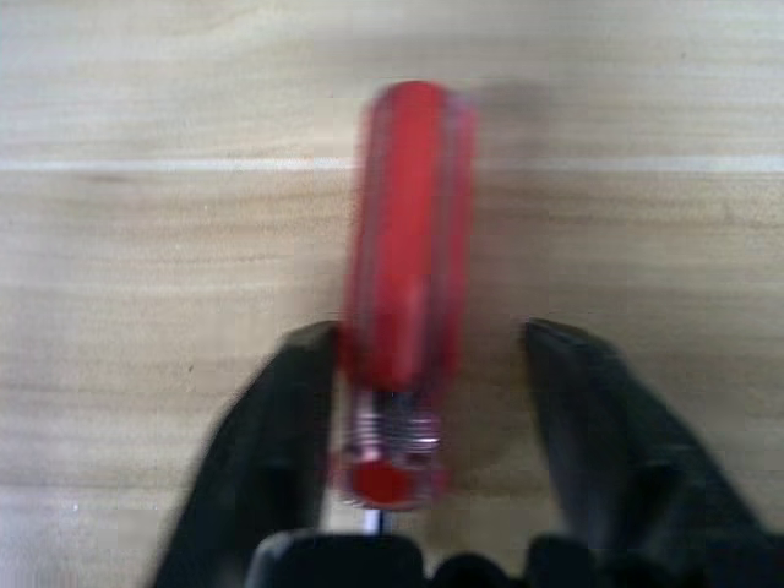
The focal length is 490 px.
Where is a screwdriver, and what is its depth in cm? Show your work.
Pixel: (404, 259)
Endpoints: (379, 507), (428, 83)
Apparent span = √((428 - 379)² + (507 - 83)²) = 427 px
True span ≈ 8.7 cm
Distance = focal length × true span / apparent span = 490 × 8.7 / 427 = 10.0 cm
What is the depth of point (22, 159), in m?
0.14
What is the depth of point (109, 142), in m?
0.14
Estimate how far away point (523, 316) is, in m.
0.11
